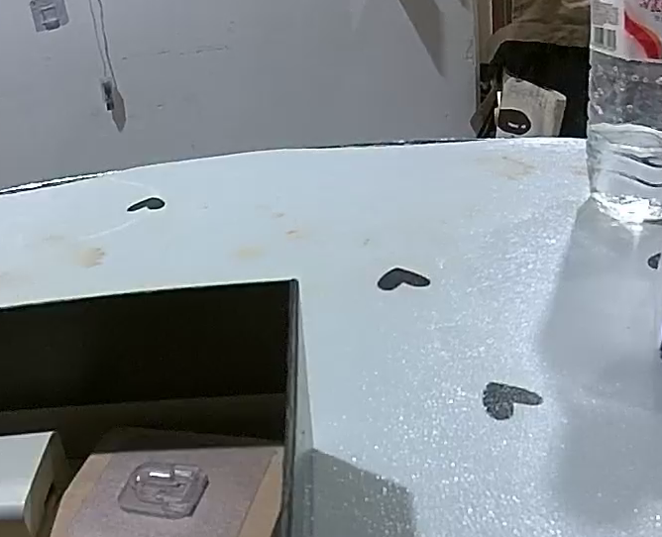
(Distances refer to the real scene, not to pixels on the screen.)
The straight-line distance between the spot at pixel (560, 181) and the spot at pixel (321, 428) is 32.3cm.
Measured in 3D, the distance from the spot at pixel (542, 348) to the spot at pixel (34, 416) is 21.5cm.
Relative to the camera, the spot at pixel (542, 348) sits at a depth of 31.9cm.
